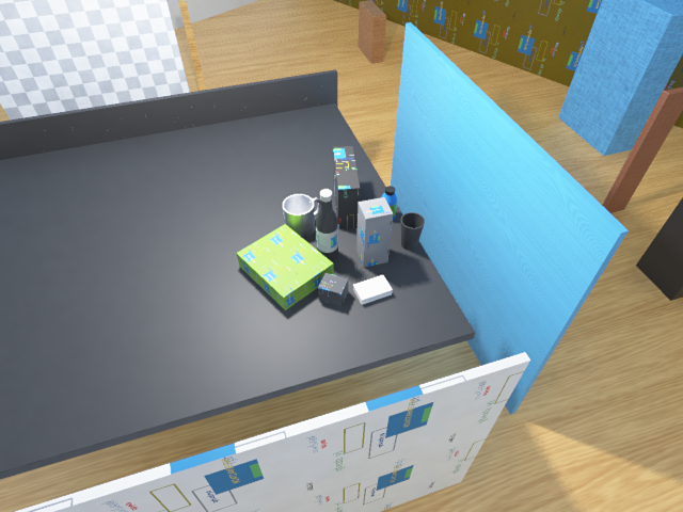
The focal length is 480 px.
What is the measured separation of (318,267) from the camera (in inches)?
50.29

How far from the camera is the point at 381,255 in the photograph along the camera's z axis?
133.4cm

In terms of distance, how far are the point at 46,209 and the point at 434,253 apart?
1459 millimetres

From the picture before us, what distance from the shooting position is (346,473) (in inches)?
45.34

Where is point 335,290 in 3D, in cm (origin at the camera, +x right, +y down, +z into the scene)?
(-1.5, 8.9, 122.7)

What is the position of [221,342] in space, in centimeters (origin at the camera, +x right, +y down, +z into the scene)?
(-29.8, 21.6, 118.3)

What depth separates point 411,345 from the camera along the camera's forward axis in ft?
3.869

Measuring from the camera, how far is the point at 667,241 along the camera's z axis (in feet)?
6.703

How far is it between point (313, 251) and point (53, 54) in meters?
1.268

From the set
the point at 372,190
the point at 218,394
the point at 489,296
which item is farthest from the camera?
the point at 489,296

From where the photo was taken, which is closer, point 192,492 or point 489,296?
point 192,492

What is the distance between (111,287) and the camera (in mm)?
1302

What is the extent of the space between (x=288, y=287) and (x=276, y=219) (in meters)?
0.328

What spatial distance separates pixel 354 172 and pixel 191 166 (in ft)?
2.067

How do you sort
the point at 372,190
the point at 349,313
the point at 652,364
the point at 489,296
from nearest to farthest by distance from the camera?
the point at 349,313 → the point at 372,190 → the point at 489,296 → the point at 652,364

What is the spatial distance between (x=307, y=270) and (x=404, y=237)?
0.980ft

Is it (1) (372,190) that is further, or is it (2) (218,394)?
(1) (372,190)

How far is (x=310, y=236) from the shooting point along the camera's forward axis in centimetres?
143.5

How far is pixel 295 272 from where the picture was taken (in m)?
1.265

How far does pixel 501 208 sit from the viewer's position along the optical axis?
149.3 cm

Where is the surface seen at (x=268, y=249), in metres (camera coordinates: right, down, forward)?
(-0.203, -0.019, 1.323)

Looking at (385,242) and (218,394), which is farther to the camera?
(385,242)

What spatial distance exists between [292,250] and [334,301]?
0.625ft
